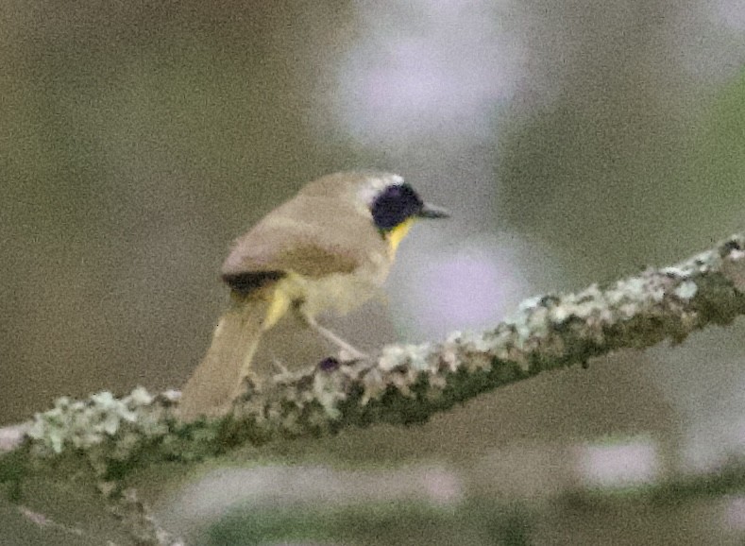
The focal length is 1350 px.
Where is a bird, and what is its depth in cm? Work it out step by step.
Pixel: (303, 273)
Edge pixels: (178, 409), (399, 177)
Apparent size = sqrt((399 - 178)**2 + (409 - 177)**2) = 320 px
Real size ~ 10.3 cm
Depth = focal length * real size / apparent size = 1350 * 10.3 / 320 = 43.5 cm
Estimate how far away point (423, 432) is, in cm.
44.2
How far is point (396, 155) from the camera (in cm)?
46.2
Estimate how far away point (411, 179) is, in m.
0.462
